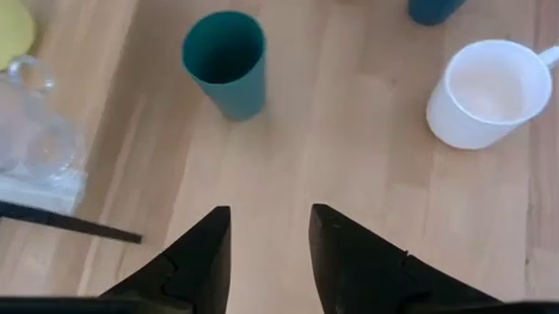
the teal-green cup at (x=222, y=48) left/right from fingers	left by 2.0 centimetres
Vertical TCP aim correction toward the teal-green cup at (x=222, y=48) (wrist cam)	up
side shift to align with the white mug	right by 26.9 centimetres
